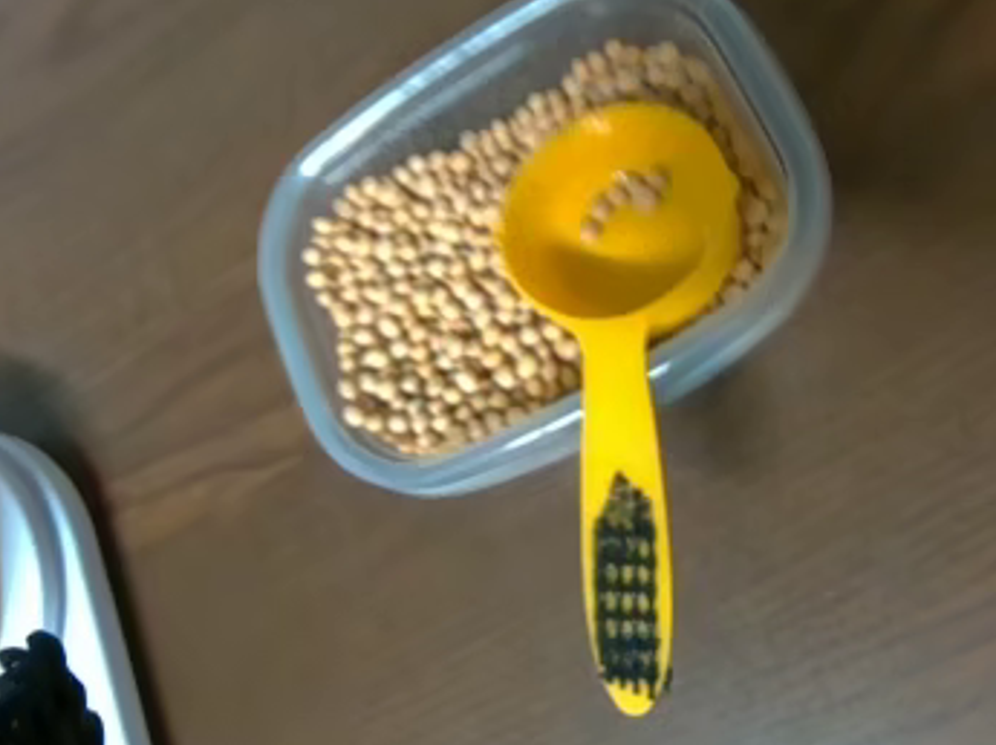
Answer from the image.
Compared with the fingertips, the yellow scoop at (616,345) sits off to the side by 1 inch to the right.
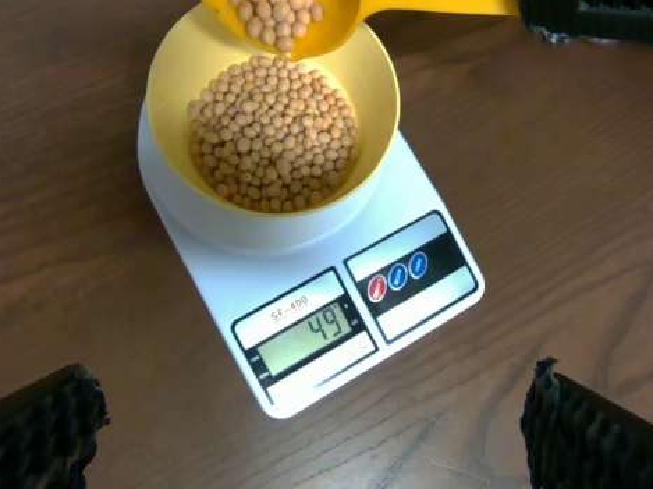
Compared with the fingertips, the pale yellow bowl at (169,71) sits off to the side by 3 inches to the left.
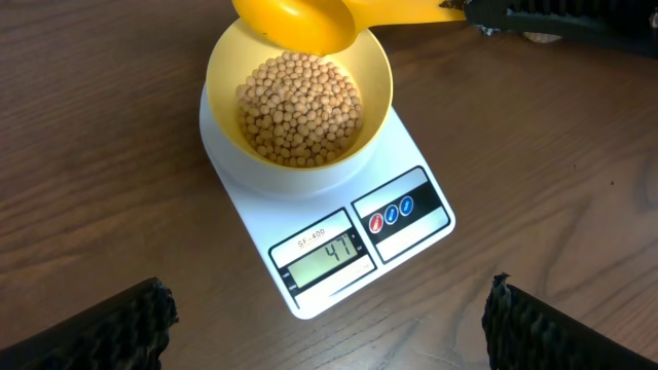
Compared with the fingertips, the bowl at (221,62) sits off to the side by 3 inches to the left.
